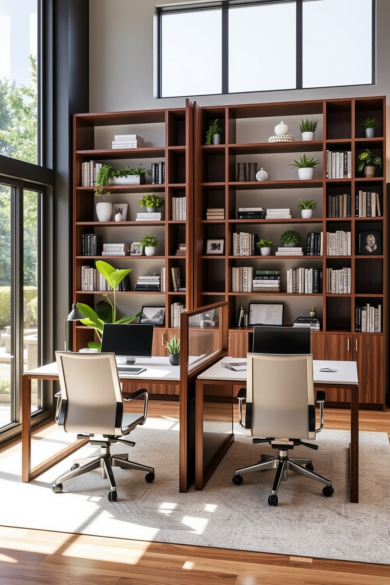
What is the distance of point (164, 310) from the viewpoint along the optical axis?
6285 millimetres

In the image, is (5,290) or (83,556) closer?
(83,556)

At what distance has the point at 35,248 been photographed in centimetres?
543

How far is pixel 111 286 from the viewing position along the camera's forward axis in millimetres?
5926

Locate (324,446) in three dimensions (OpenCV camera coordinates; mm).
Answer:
(1024, 1212, 4531)

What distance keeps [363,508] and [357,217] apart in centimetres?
310

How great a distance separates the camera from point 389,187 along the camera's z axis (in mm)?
5703

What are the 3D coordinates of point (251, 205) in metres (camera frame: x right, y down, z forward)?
(0.62, -0.94, 6.27)

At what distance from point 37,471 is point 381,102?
457 cm

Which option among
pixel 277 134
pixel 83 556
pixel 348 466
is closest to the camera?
pixel 83 556

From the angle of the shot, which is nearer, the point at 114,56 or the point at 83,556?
the point at 83,556

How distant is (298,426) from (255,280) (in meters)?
2.81

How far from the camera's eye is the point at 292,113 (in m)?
6.06

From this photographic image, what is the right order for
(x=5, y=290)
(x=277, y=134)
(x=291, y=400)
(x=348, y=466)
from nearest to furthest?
(x=291, y=400)
(x=348, y=466)
(x=5, y=290)
(x=277, y=134)

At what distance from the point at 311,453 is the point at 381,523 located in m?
1.24

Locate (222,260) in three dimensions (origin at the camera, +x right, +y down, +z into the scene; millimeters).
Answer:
(300, -356, 6309)

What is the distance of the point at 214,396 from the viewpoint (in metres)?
4.04

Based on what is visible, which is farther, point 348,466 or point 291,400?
point 348,466

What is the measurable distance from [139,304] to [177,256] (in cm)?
86

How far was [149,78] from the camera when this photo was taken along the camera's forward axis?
21.0 feet

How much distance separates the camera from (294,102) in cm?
568

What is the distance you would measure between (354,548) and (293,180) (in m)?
3.78

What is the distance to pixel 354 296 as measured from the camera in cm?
565
